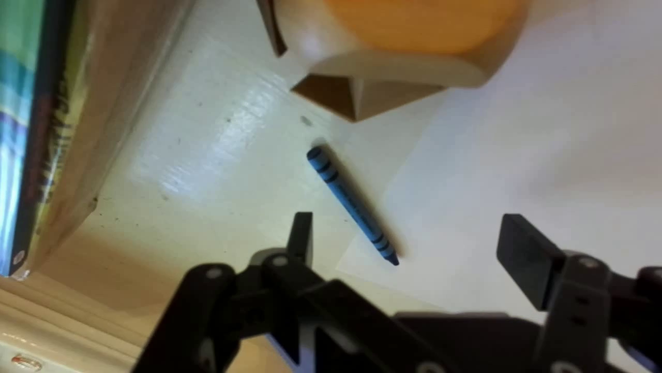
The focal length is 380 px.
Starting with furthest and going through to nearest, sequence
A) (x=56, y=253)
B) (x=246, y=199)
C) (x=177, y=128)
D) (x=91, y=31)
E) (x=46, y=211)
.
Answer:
(x=56, y=253) → (x=246, y=199) → (x=177, y=128) → (x=46, y=211) → (x=91, y=31)

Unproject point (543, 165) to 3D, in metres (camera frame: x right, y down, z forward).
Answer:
(0.084, -0.009, 0.153)

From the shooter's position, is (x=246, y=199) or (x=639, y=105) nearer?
(x=639, y=105)

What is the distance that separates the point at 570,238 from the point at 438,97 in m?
0.10

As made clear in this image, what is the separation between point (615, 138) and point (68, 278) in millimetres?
337

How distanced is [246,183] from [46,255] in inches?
4.22

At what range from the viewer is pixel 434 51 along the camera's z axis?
96 millimetres

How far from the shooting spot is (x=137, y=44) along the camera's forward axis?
107 mm

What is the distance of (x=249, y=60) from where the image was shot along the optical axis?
14.8 cm

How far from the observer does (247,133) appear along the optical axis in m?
0.17

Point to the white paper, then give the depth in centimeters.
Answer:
(465, 186), 16.9 centimeters

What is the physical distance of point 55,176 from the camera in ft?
0.43

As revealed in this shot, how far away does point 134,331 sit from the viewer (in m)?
0.27

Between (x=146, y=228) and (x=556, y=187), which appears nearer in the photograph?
(x=556, y=187)

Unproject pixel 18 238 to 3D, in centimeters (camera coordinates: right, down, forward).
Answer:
(-12.5, 2.0, 15.1)

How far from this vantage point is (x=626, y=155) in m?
0.14

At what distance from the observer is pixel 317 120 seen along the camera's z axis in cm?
16.1

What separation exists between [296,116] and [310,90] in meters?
0.03
